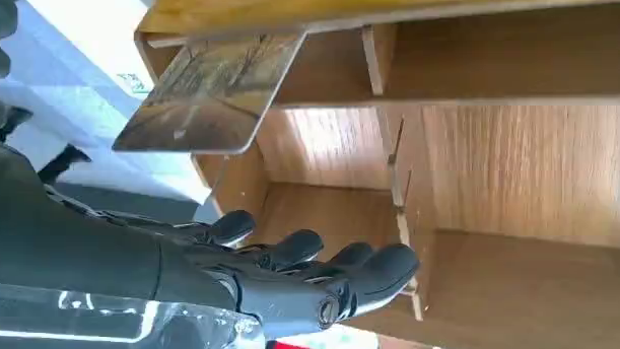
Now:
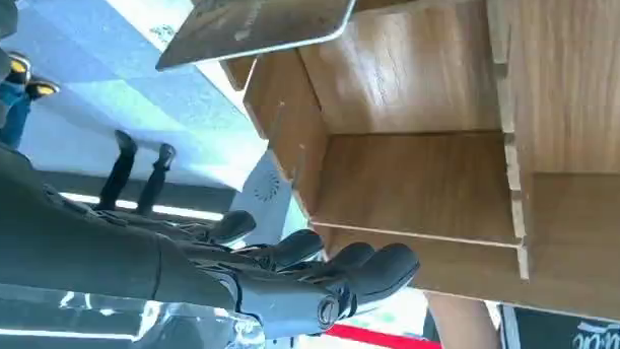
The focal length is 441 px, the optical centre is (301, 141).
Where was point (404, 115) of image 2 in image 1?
[332, 172]
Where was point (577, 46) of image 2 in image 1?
[464, 133]
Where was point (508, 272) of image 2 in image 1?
[406, 313]
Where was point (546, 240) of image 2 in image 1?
[442, 288]
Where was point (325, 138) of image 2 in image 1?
[265, 185]
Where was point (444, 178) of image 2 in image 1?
[361, 230]
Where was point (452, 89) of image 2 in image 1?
[370, 156]
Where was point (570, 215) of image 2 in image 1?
[461, 268]
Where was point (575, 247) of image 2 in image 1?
[462, 295]
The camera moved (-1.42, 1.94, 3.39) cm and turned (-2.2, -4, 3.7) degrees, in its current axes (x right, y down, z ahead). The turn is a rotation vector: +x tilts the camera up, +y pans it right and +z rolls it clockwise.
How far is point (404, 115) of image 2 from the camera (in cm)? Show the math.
In image 1: (332, 172)
Lens distortion: small
Without the rotation = (332, 172) rotated by (2.2, 4, -3.7) degrees = (364, 152)
Parallax in x = 364 − 404 = -40 px
Pixels from centre = 364 − 301 = 63 px
Depth = (focal length × move right − pixels from centre × move ahead) ÷ parallax = (441 × (-1.42) − 63 × 3.39) ÷ (-40) = (-626.22 − 213.57) ÷ (-40) = -839.79 ÷ (-40) = 21.0 cm
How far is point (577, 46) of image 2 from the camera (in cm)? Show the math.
In image 1: (464, 133)
Lens distortion: small
Without the rotation = (464, 133) rotated by (2.2, 4, -3.7) degrees = (499, 104)
Parallax in x = 499 − 577 = -78 px
Pixels from centre = 499 − 301 = 198 px
Depth = (focal length × move right − pixels from centre × move ahead) ÷ parallax = (441 × (-1.42) − 198 × 3.39) ÷ (-78) = (-626.22 − 671.22) ÷ (-78) = -1297.44 ÷ (-78) = 16.6 cm
